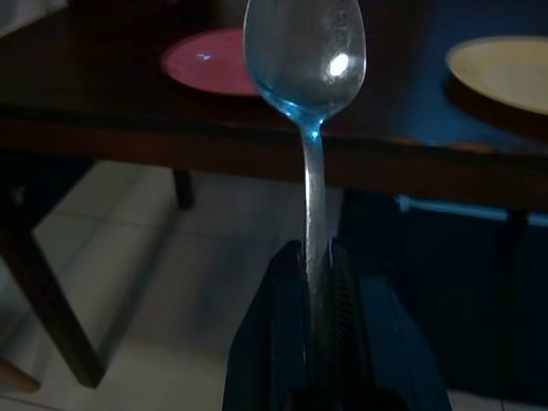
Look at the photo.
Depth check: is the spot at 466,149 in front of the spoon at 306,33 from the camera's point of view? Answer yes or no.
No
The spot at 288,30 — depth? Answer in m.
0.119
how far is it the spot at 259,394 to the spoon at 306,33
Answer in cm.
9.5
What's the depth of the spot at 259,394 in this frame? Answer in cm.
6.5
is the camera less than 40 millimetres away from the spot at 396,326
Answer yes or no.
No
